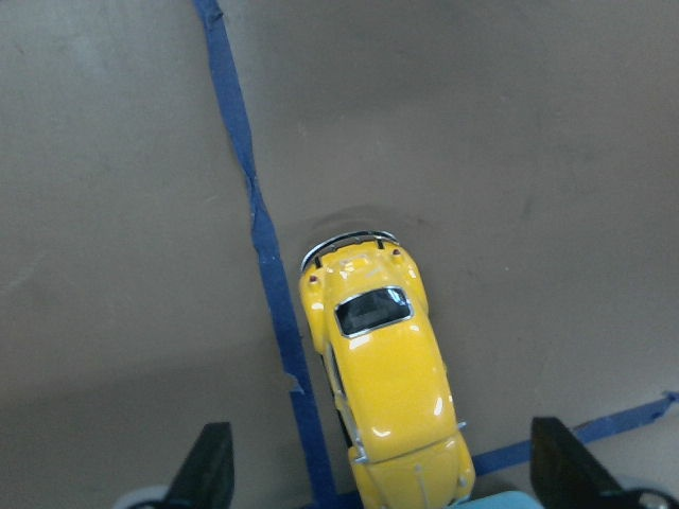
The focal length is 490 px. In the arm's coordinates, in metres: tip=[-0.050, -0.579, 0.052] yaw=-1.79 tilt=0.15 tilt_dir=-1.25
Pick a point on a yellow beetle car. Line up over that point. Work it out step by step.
Yellow beetle car: at (362, 291)
Spot straight below the gripper: (368, 413)
Offset right in the image ≈ -0.001 m
Offset up in the image ≈ 0.044 m
Image right, in the arm's axes = (cos(yaw), sin(yaw)) = (cos(-1.79), sin(-1.79)) = (-0.217, -0.976)
Image up, in the arm's axes = (-sin(yaw), cos(yaw)) = (0.976, -0.217)
Move = offset right · image right + offset up · image up = -0.001 · (-0.217, -0.976) + 0.044 · (0.976, -0.217) = (0.043, -0.009) m
New position = tip + move = (-0.050, -0.579) + (0.043, -0.009) = (-0.007, -0.588) m
Length of the move = √(0.043² + (-0.009)²) = 0.044 m
Lined up to begin with (within 0.02 m)? 0.044 ≥ 0.02, so no
